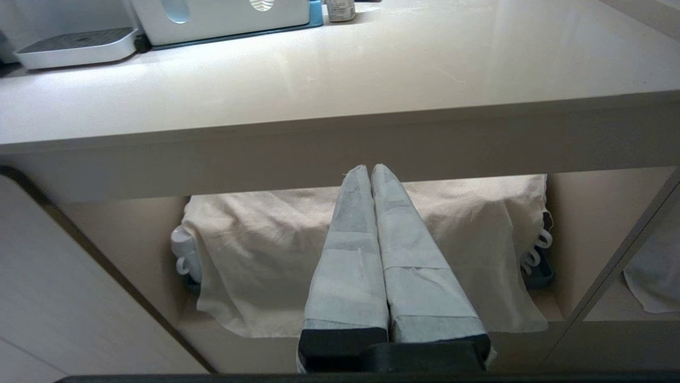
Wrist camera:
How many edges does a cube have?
A cube has twelve edges.
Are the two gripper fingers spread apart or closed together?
Closed together
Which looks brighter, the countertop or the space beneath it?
The countertop
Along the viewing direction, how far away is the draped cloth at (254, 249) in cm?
72.1
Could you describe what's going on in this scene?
A gripper with two pale, wrapped fingers points toward a light countertop with an open compartment below it. A cream cloth covers something in the compartment, with bits of white and dark objects peeking out at its sides. A white container and part of an appliance with a dark grille sit on the counter.
